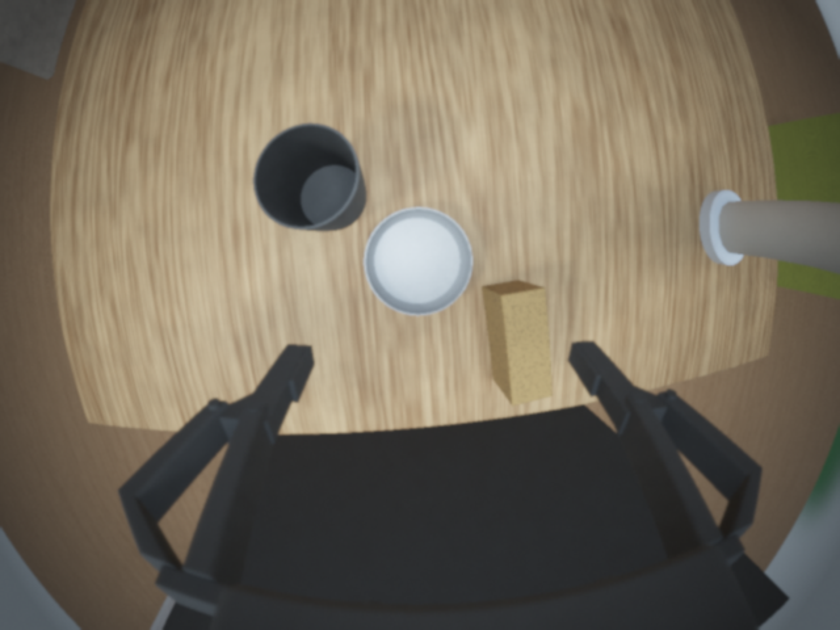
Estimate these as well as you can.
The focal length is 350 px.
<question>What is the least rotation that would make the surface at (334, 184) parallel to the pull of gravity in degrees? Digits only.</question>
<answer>90</answer>
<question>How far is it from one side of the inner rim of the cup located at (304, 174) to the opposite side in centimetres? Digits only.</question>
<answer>6</answer>
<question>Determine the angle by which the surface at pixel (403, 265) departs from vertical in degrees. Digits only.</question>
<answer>90</answer>
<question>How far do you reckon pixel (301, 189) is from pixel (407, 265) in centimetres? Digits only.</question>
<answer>11</answer>
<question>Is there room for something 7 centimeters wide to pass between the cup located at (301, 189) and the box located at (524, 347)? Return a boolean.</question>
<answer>true</answer>
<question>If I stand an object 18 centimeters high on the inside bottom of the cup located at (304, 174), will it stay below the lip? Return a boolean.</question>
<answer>false</answer>
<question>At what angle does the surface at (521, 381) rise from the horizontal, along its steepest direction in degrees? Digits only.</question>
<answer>0</answer>
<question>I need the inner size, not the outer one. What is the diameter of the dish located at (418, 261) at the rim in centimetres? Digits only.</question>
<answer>8</answer>
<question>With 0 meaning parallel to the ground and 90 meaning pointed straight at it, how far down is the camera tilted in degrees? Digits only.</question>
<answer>78</answer>
